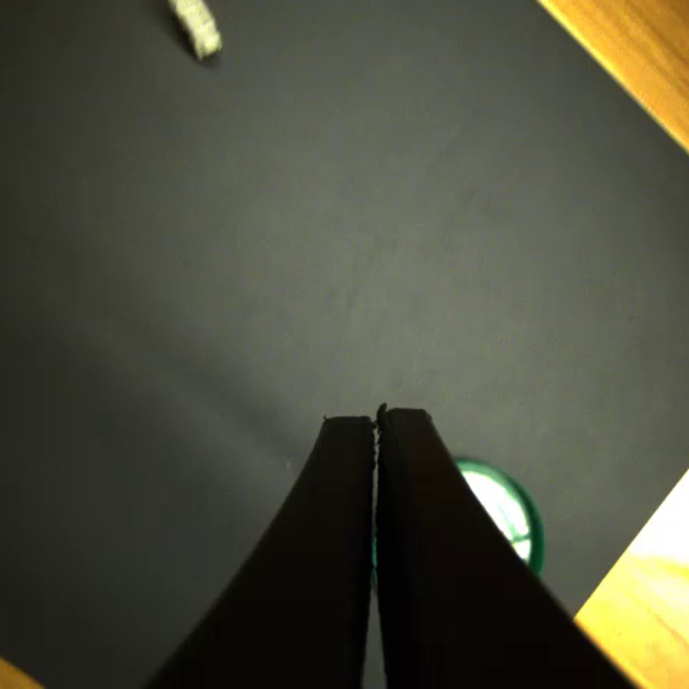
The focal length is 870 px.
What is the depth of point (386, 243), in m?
0.341
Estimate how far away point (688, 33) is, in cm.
36.9
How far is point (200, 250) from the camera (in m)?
0.329
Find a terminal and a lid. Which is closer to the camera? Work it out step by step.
Terminal: pixel (198, 25), depth ≈ 31.4 cm
Lid: pixel (510, 508), depth ≈ 35.8 cm
Comparison: 31.4 < 35.8
Answer: terminal
